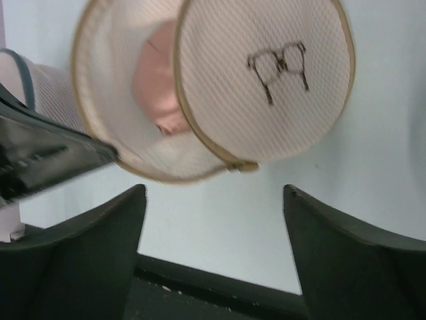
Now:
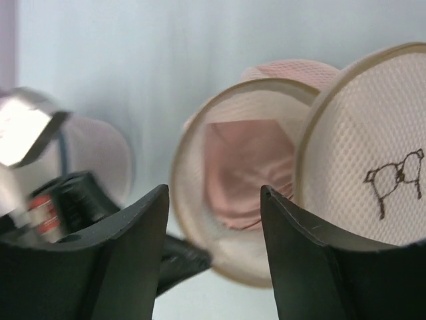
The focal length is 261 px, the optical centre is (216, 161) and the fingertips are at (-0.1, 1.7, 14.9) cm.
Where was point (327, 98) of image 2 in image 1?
out of view
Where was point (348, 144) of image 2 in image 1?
[224, 23]
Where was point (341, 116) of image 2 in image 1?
out of view
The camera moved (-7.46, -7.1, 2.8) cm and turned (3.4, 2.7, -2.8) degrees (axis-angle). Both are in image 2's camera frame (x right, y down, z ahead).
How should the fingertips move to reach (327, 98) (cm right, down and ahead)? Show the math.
In image 1: out of view, so can't triangulate
Depth ≈ 14.1 cm
Right of the camera = (x - centre x) · depth / focal length = (327 - 216) · 14.1 / 261 = 6.0 cm
Down from the camera = (y - centre y) · depth / focal length = (98 - 161) · 14.1 / 261 = -3.4 cm
Offset = (right, down, depth) - fingertips = (6.0, -3.4, 14.1) - (-0.1, 1.7, 14.9) = (6.1, -5.1, -0.8) cm
Between the fingers? no
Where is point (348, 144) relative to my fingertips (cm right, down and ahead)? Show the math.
In image 1: (224, 23)
Lens distortion: small
Without the rotation = (224, 23) rotated by (-3.4, -2.7, 2.8) degrees = (218, 43)
Shift in x = 218 - 348 = -130 px
Pixels from centre = 218 - 216 = 2 px
Depth = (focal length · move right - pixels from centre · move ahead) / shift = (261 · (-7.46) - 2 · 2.8) / (-130) = (-1947.06 - 5.6) / (-130) = -1952.66 / (-130) = 15.0 cm
Right of the camera = (x - centre x) · depth / focal length = (348 - 216) · 15.0 / 261 = 7.6 cm
Down from the camera = (y - centre y) · depth / focal length = (144 - 161) · 15.0 / 261 = -1.0 cm
Offset = (right, down, depth) - fingertips = (7.6, -1.0, 15.0) - (-0.1, 1.7, 14.9) = (7.7, -2.7, 0.1) cm
Between the fingers? no
